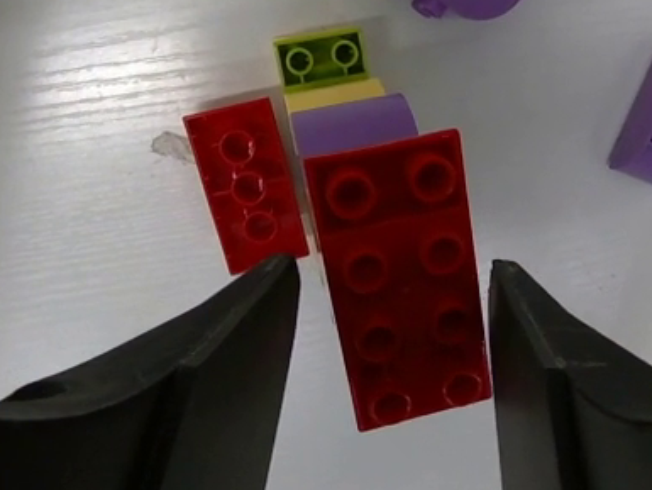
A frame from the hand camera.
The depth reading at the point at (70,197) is 0.272 metres.
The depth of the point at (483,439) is 0.330 metres.
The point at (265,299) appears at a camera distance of 0.121 metres.
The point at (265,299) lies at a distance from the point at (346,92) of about 0.112 metres.
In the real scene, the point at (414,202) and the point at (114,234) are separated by 0.177 metres, point to point.
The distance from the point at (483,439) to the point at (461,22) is 0.201 metres.
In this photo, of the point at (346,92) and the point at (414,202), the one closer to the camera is the point at (414,202).
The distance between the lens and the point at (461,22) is 0.261 metres.
